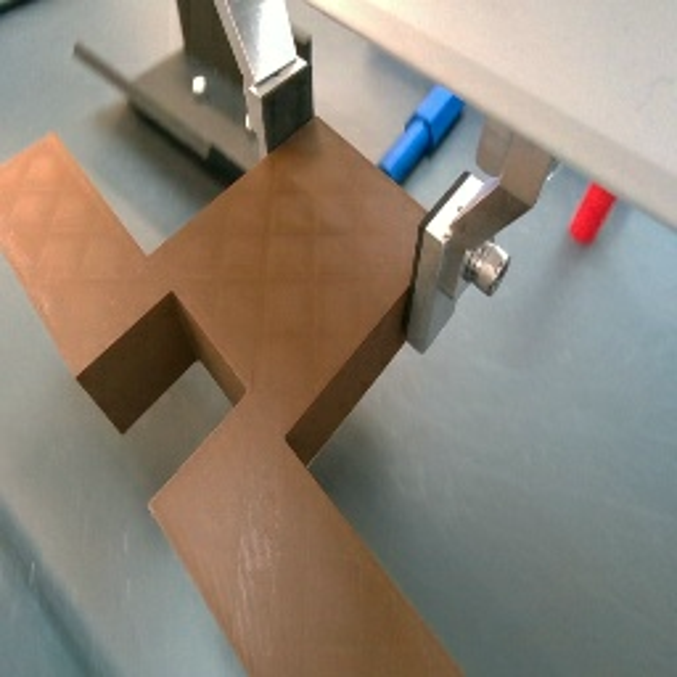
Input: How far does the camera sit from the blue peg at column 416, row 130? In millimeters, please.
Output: 258 mm
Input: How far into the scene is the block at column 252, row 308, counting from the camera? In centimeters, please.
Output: 12.4 cm
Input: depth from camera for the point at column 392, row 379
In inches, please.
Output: 7.8 in
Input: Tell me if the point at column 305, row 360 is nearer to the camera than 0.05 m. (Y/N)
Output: N
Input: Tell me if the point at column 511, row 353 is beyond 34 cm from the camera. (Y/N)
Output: N
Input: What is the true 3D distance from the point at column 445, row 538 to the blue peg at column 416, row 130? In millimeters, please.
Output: 183 mm
